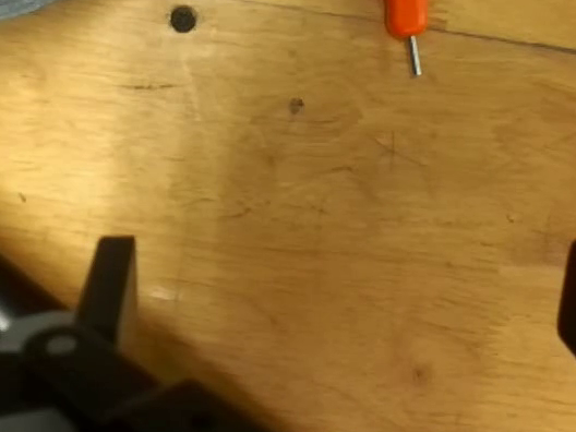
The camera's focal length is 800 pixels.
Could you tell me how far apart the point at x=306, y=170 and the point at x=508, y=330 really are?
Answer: My estimate is 92 mm.
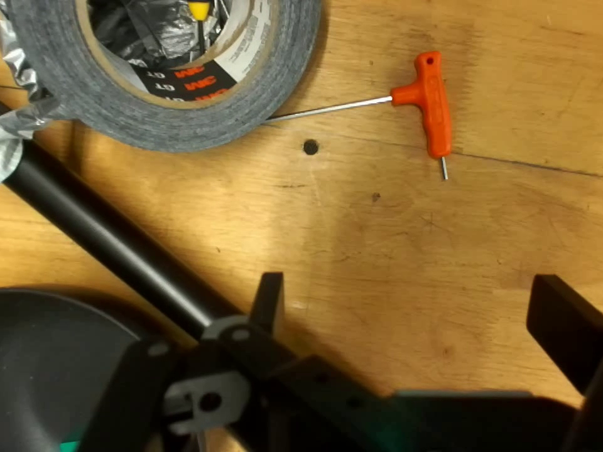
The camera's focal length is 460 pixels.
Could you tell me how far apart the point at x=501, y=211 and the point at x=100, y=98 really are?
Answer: My estimate is 221 mm.
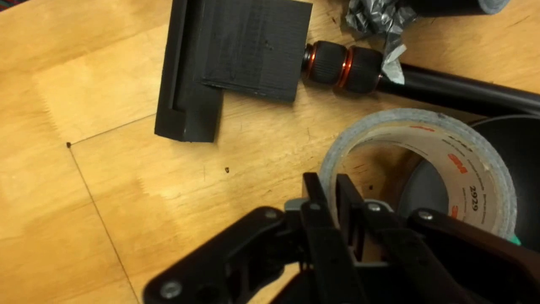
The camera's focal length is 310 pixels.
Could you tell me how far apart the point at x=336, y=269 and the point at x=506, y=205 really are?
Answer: My estimate is 122 mm.
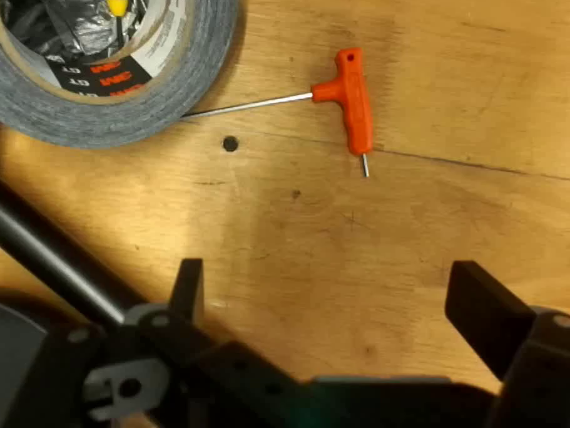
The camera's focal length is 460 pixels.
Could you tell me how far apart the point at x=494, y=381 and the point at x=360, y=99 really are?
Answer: My estimate is 189 mm.
